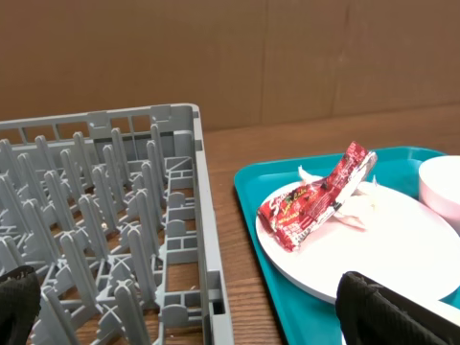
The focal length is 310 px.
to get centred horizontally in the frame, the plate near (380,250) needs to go left.
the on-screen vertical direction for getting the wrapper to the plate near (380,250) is down
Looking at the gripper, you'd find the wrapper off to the right in this shot.
